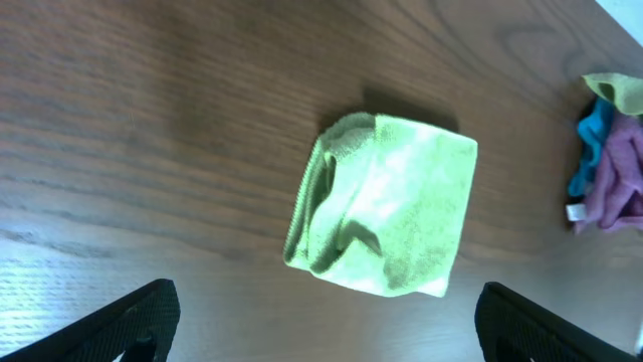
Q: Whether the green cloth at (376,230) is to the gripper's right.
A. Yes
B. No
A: A. Yes
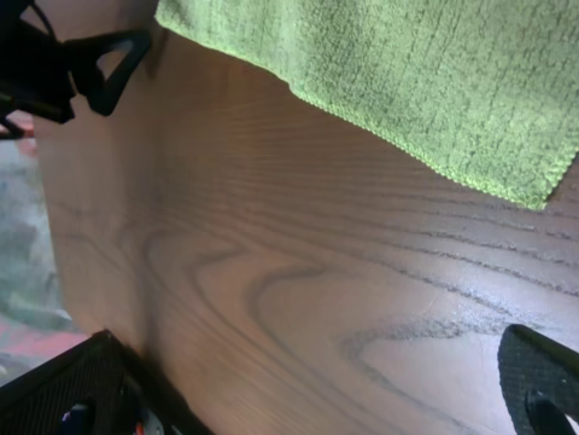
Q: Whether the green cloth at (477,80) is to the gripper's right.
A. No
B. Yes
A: B. Yes
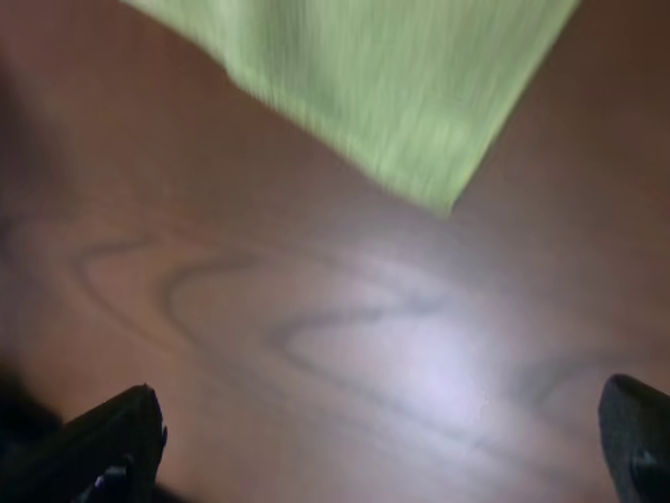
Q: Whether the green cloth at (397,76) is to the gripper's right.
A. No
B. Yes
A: B. Yes
